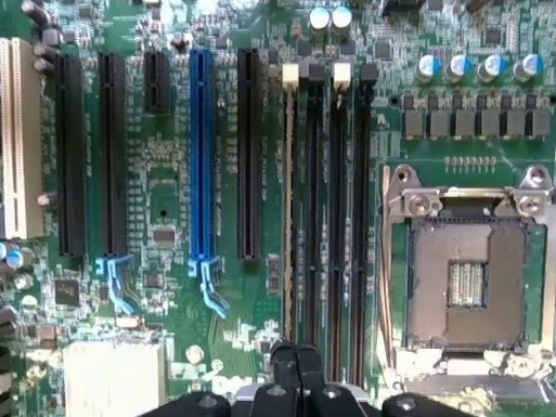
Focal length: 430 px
From the viewpoint of this photo, pixel 312,55 is 7.5 inches away.
In this image, the depth of pixel 464,176 is roughly 7.5 inches.
The photo places the empty processor socket @ 469,275 at a depth of 7.4 inches.
From the viewpoint of this photo, the ram @ 289,206 is 7.4 inches away.
Pixel 351,317 and the ram @ 289,206 are 2.2 inches apart.
The distance separating pixel 535,277 and the empty processor socket @ 469,275 is roughly 1.1 inches.
